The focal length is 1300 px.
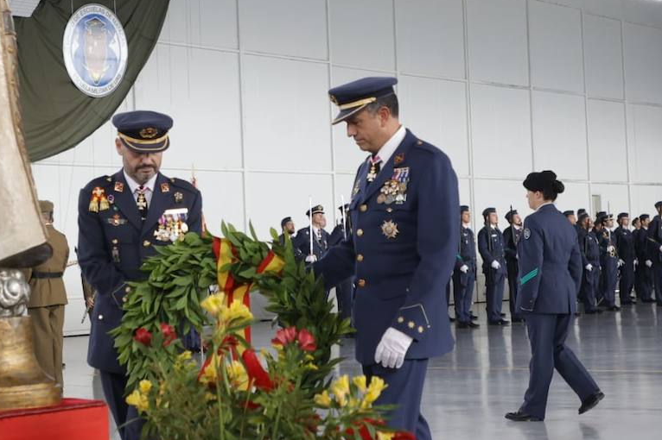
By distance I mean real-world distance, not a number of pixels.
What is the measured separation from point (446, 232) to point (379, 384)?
52.9 inches

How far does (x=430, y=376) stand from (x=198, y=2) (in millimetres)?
9838

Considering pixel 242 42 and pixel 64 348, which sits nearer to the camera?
pixel 64 348

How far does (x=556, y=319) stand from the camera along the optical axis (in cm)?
897

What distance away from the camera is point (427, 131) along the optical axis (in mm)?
23989

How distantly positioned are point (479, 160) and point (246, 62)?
642 cm

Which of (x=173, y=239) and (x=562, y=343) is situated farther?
(x=562, y=343)

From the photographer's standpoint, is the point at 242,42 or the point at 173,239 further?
the point at 242,42

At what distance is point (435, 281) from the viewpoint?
448 cm

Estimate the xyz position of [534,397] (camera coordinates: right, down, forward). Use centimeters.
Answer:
(133, 116, 871)

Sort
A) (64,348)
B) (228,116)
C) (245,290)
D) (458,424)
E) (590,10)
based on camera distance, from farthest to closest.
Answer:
(590,10), (228,116), (64,348), (458,424), (245,290)

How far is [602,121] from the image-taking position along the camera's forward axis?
28.9m

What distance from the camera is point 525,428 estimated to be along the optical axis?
8329 mm

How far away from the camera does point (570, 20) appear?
28117 mm

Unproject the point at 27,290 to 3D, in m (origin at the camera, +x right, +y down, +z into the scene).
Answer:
(-0.89, 0.21, 3.79)

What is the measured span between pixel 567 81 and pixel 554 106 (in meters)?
0.81

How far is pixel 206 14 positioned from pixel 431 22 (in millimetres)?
5923

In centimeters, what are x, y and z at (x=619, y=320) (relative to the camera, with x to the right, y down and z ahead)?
(438, 152, 2025)

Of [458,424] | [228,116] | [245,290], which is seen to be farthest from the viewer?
[228,116]

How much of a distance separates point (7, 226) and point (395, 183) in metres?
1.54

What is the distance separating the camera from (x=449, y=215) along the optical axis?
4.51 metres

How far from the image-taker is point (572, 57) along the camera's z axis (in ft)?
92.2

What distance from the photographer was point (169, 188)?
17.2ft
